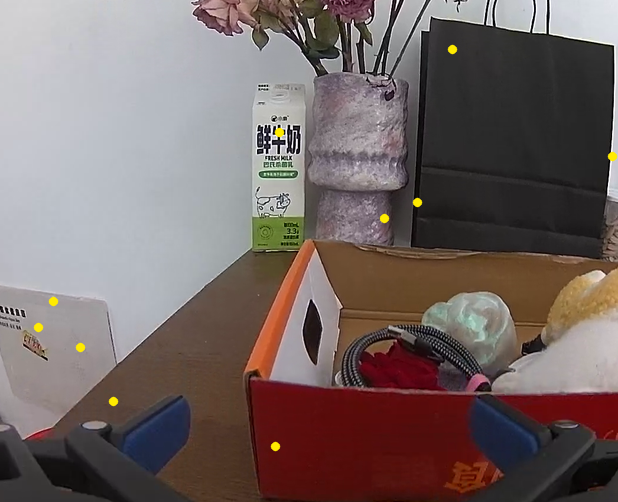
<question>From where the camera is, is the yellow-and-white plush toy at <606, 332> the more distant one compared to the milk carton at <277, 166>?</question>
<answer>No.</answer>
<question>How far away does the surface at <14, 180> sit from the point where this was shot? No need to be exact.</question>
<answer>The depth is 80 centimetres.</answer>
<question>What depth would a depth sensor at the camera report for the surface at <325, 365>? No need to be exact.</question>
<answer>Somewhere near 28 centimetres.</answer>
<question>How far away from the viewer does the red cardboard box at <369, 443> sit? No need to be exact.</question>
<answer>It's about 17 centimetres away.</answer>
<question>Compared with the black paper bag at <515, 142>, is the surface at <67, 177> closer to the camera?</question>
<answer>No.</answer>
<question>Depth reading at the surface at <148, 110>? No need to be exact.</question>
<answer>70 centimetres from the camera.</answer>
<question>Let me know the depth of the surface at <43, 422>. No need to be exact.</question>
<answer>I'd estimate 98 centimetres.</answer>
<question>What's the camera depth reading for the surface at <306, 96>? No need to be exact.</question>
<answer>62 centimetres.</answer>
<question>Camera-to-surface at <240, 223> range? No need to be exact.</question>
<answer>Roughly 72 centimetres from the viewpoint.</answer>
